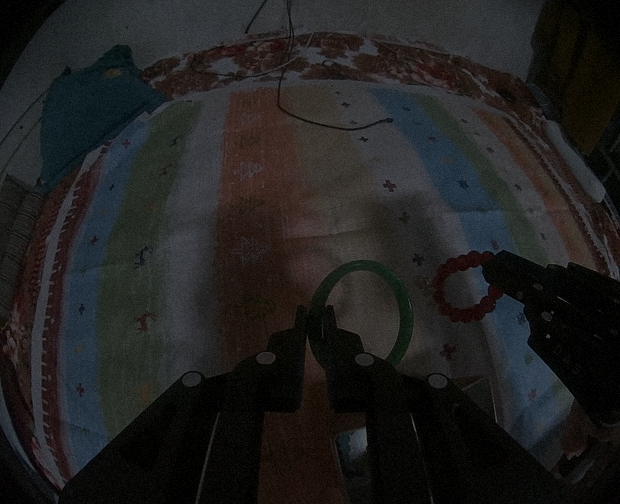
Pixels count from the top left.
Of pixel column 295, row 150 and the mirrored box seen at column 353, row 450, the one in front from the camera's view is the mirrored box seen at column 353, row 450.
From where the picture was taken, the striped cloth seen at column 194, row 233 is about 25.8 cm away.
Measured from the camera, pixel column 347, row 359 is 8.1 cm away.
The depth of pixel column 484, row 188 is 32.6 cm.
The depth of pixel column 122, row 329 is 20.3 cm.
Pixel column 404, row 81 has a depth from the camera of 50.7 cm.
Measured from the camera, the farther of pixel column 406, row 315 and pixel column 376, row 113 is pixel column 376, row 113.
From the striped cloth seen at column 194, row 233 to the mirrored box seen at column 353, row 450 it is 29.1 cm.
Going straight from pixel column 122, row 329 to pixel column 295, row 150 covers 34.1 cm.
